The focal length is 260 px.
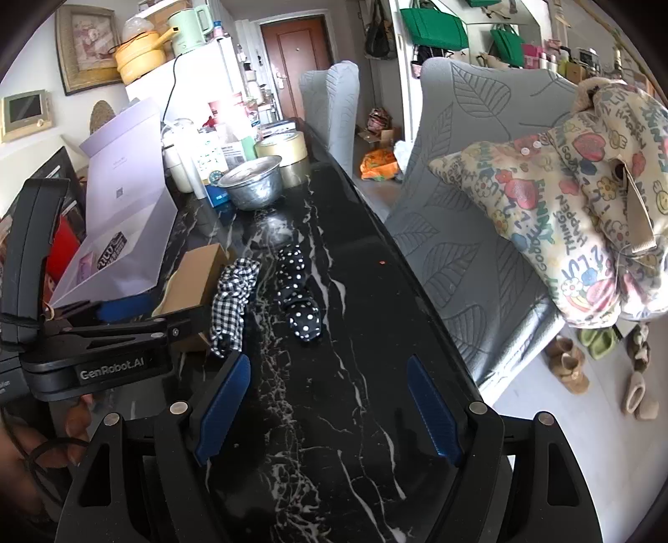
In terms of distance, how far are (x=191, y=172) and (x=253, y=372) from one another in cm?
40.5

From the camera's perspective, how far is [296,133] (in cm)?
46.7

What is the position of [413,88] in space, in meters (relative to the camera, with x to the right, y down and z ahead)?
(0.611, -1.421, 1.383)

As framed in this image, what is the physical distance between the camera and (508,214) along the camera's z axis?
182mm

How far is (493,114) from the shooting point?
25.3cm

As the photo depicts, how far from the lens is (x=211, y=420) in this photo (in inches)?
2.80

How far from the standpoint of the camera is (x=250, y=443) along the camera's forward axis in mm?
141

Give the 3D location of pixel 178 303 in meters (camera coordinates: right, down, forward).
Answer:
(-0.124, 0.015, 0.187)

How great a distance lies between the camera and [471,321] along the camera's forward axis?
31.0 cm

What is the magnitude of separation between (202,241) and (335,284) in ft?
0.696

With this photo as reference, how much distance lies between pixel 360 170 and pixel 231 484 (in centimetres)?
215.3

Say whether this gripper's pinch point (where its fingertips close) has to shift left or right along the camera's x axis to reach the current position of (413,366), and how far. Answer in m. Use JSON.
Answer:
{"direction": "right", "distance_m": 0.036}

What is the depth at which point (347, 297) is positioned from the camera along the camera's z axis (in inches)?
8.41

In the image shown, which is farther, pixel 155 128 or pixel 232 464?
pixel 155 128

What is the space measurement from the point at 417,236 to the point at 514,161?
25.4 centimetres

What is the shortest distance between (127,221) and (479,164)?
58.2 centimetres

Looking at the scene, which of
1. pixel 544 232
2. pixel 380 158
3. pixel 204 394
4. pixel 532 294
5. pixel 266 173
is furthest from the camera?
pixel 380 158

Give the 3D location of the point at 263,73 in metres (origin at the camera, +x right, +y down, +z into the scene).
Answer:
(-0.865, -2.826, 2.480)

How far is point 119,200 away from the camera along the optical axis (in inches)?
14.40

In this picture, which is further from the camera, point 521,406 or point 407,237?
point 521,406

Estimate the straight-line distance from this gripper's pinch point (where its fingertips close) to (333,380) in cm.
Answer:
4.6

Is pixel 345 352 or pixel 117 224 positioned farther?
pixel 117 224

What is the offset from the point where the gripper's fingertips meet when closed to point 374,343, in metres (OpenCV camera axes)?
(0.032, 0.006, 0.051)

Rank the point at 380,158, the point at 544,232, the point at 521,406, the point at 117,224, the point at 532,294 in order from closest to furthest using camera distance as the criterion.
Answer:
the point at 544,232
the point at 532,294
the point at 117,224
the point at 521,406
the point at 380,158

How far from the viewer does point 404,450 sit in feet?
0.412

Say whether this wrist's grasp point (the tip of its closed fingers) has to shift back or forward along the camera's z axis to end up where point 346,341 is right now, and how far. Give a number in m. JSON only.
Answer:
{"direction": "forward", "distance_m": 0.057}

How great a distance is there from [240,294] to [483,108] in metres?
0.414
